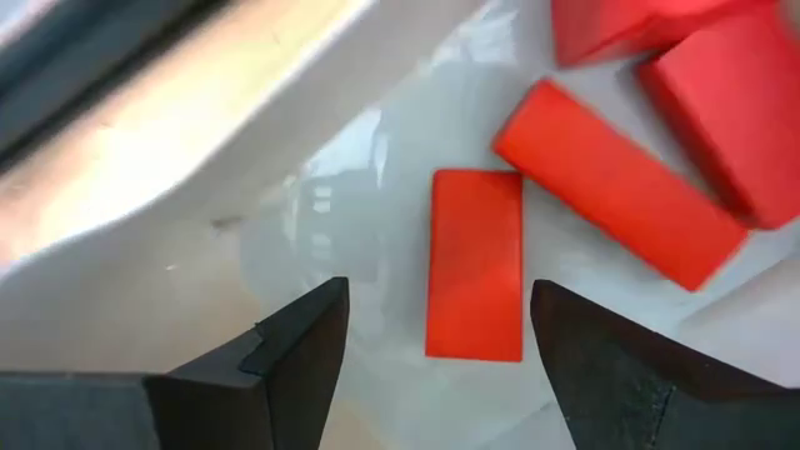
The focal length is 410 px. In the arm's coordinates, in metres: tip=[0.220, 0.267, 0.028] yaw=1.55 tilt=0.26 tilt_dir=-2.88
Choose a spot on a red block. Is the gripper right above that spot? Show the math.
Red block: at (475, 264)
Where the gripper would land: (439, 275)
Error right in the picture ~ 0.012 m
Error up in the picture ~ 0.004 m
Picture right, in the arm's axes = (cos(yaw), sin(yaw)) = (cos(1.55), sin(1.55)) = (0.021, 1.000)
Picture up, in the arm's axes = (-sin(yaw), cos(yaw)) = (-1.000, 0.021)
Move = error right * picture right + error up * picture up = 0.012 * (0.021, 1.000) + 0.004 * (-1.000, 0.021) = (-0.004, 0.012) m
New position = tip + move = (0.220, 0.267) + (-0.004, 0.012) = (0.216, 0.279) m
Length of the move = sqrt((-0.004)**2 + 0.012**2) = 0.013 m
Lined up (within 0.02 m)? 0.013 < 0.02, so yes
